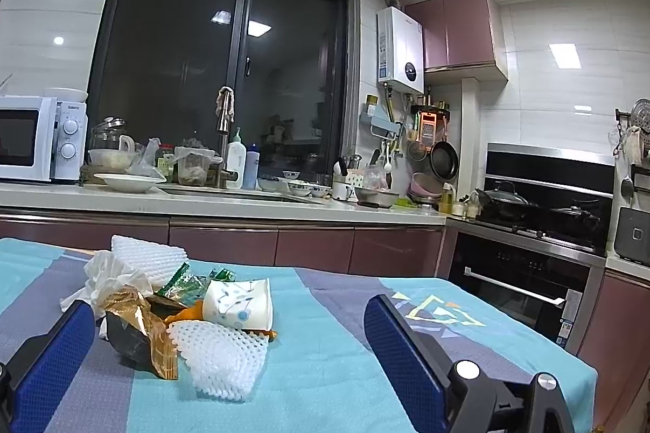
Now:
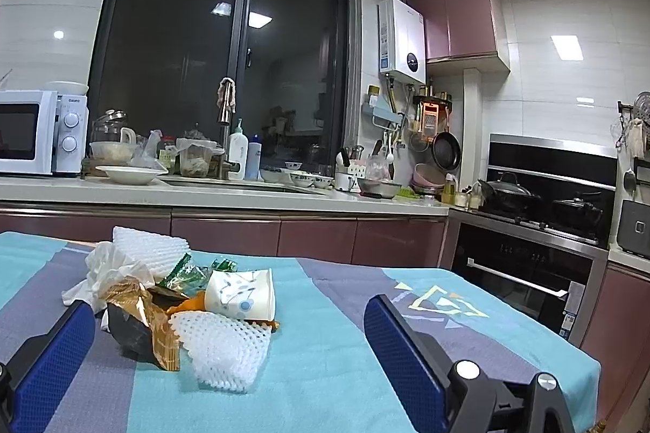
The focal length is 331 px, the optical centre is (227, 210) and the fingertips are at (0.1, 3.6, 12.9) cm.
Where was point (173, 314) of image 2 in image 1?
[171, 323]
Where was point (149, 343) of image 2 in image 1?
[147, 351]
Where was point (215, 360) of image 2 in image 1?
[213, 369]
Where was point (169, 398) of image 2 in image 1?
[168, 405]
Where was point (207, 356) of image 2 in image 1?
[205, 365]
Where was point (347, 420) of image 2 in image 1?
[344, 426]
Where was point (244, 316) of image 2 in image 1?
[241, 326]
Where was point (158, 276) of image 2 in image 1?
[156, 285]
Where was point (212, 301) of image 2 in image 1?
[210, 310]
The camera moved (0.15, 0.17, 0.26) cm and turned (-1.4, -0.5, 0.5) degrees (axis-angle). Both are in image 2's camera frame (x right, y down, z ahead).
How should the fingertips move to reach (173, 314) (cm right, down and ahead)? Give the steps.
Same point in image 1: (171, 323)
Lens distortion: small
Corrected for the turn = (171, 323) rotated by (1.4, 0.5, -0.5) degrees = (175, 314)
Disparity in x = 175 - 173 = 2 px, too small to triangulate
Estimated depth: about 31.7 cm
Right of the camera: about -5.4 cm
Down from the camera: about 10.4 cm
From the fingertips = (right, down, depth) - fingertips = (-5.4, 10.4, 31.7) - (0.1, 3.6, 12.9) = (-5.5, 6.8, 18.8) cm
Between the fingers? no
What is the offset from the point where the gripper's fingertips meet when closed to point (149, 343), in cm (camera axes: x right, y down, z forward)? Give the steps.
Same point in image 1: (147, 351)
Lens distortion: too large to triangulate
Estimated depth: about 24.7 cm
Right of the camera: about -6.3 cm
Down from the camera: about 10.8 cm
From the fingertips = (right, down, depth) - fingertips = (-6.3, 10.8, 24.7) - (0.1, 3.6, 12.9) = (-6.4, 7.2, 11.8) cm
Between the fingers? no
